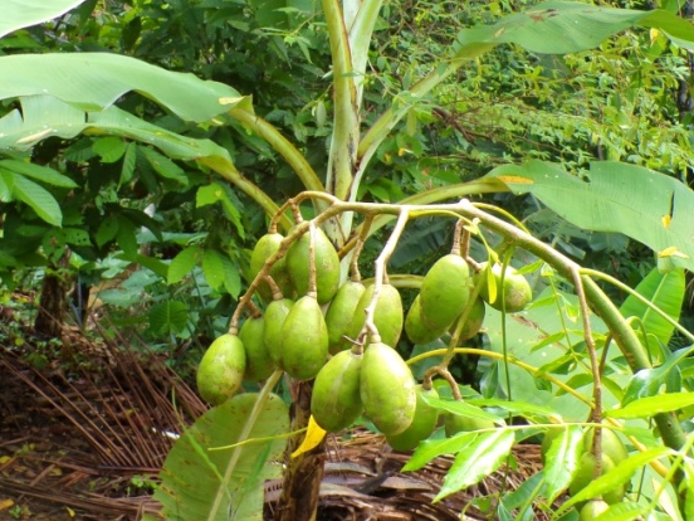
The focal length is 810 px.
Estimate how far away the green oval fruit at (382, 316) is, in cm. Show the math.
Edge pixels: (387, 283), (387, 344)
Physical span ≈ 7.5 cm
Apparent span = 344 - 283 = 61 px
Depth = focal length * physical span / apparent span = 810 * 7.5 / 61 = 99.6 cm
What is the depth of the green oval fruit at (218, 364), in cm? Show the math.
Edge pixels: (235, 333), (209, 404)
Physical span ≈ 9.9 cm
Apparent span = sqrt((235 - 209)^2 + (404 - 333)^2) = 76 px
Depth = focal length * physical span / apparent span = 810 * 9.9 / 76 = 105.5 cm
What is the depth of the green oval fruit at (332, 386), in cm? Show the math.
Edge pixels: (338, 352), (337, 432)
Physical span ≈ 9.0 cm
Apparent span = sqrt((338 - 337)^2 + (432 - 352)^2) = 80 px
Depth = focal length * physical span / apparent span = 810 * 9.0 / 80 = 91.1 cm
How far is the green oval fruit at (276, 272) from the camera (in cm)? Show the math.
Edge pixels: (261, 236), (270, 300)
Physical span ≈ 8.9 cm
Apparent span = sqrt((270 - 261)^2 + (300 - 236)^2) = 65 px
Depth = focal length * physical span / apparent span = 810 * 8.9 / 65 = 110.9 cm
